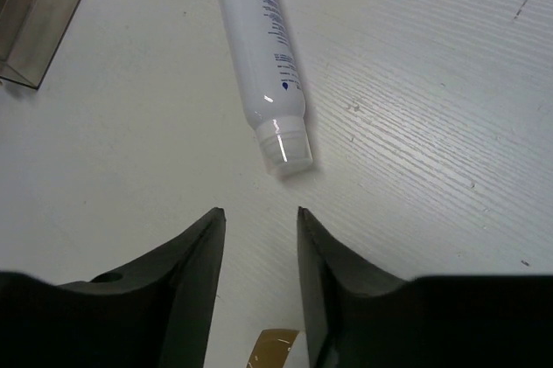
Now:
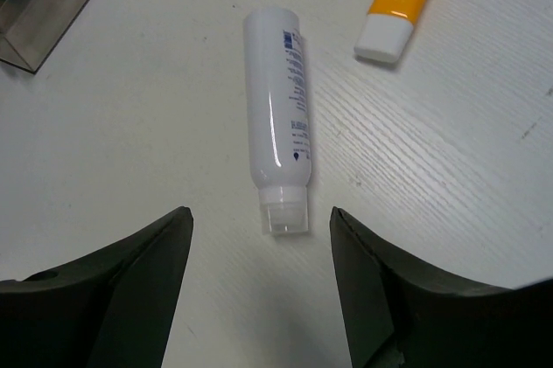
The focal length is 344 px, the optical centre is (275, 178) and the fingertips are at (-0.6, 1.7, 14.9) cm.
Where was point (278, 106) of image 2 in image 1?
[258, 42]
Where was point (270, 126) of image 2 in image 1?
[255, 63]
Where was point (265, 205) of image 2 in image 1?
[264, 142]
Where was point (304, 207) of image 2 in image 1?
[304, 138]
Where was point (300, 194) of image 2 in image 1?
[298, 124]
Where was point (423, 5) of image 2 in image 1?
out of view
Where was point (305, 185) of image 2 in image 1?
[302, 117]
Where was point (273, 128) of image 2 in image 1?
[257, 65]
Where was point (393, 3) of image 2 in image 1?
out of view
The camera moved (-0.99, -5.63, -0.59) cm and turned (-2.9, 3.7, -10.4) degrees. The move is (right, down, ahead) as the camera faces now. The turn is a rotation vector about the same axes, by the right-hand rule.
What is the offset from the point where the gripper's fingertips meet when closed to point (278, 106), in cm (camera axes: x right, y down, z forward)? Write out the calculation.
Same point in image 1: (258, 42)
Lens distortion: small
With the camera's turn undone = (258, 42) rotated by (2.9, -3.7, 10.4) degrees = (262, 18)
Disparity in y = 18 − 106 = -88 px
Pixels from centre = 18 − 178 = -160 px
Depth = (focal length × move down − pixels from centre × move ahead) / disparity = (344 × (-5.63) − (-160) × (-0.59)) / (-88) = (-1936.72 − 94.4) / (-88) = -2031.12 / (-88) = 23.1 cm
Right of the camera = (x − centre x) × depth / focal length = (278 − 275) × 23.1 / 344 = 0.2 cm
Down from the camera = (y − centre y) × depth / focal length = (106 − 178) × 23.1 / 344 = -4.8 cm
Offset = (right, down, depth) − fingertips = (0.2, -4.8, 23.1) − (-0.6, 1.7, 14.9) = (0.8, -6.5, 8.2) cm
Is that point where the fingertips would close? no
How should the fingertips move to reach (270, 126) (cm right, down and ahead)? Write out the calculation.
Same point in image 1: (255, 63)
Lens distortion: small
With the camera's turn undone = (255, 63) rotated by (2.9, -3.7, 10.4) degrees = (255, 39)
Disparity in y = 39 − 126 = -87 px
Pixels from centre = 39 − 178 = -139 px
Depth = (focal length × move down − pixels from centre × move ahead) / disparity = (344 × (-5.63) − (-139) × (-0.59)) / (-87) = (-1936.72 − 82.01) / (-87) = -2018.73 / (-87) = 23.2 cm
Right of the camera = (x − centre x) × depth / focal length = (270 − 275) × 23.2 / 344 = -0.3 cm
Down from the camera = (y − centre y) × depth / focal length = (126 − 178) × 23.2 / 344 = -3.5 cm
Offset = (right, down, depth) − fingertips = (-0.3, -3.5, 23.2) − (-0.6, 1.7, 14.9) = (0.3, -5.2, 8.3) cm
Is that point where the fingertips would close? no
